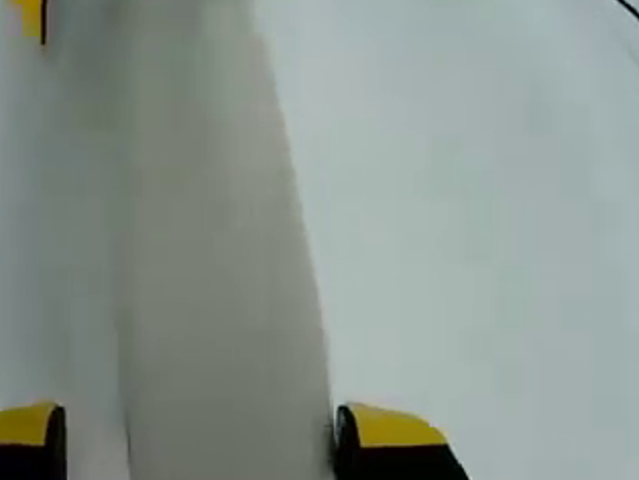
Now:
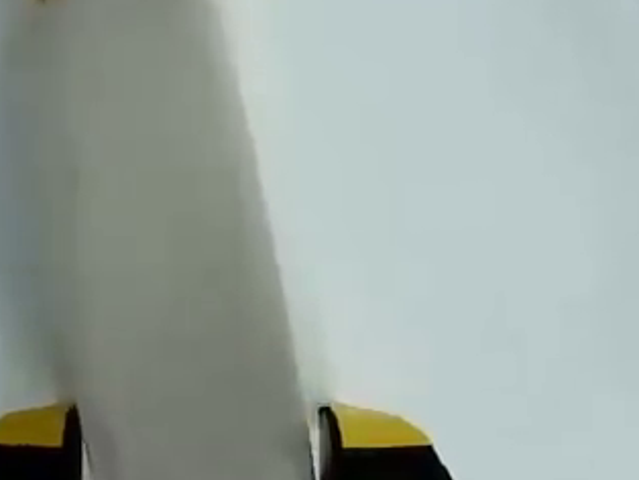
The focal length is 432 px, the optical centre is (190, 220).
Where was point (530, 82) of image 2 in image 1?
[364, 63]
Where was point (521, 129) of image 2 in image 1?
[338, 100]
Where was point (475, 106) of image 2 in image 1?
[280, 80]
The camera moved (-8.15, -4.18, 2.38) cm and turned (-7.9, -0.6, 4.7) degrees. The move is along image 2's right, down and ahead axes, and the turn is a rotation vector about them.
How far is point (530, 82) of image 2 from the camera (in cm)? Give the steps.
In image 1: (364, 63)
Lens distortion: too large to triangulate
Estimated depth ≈ 14.8 cm
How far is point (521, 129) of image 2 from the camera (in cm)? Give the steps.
In image 1: (338, 100)
Lens distortion: too large to triangulate
Estimated depth ≈ 14.2 cm
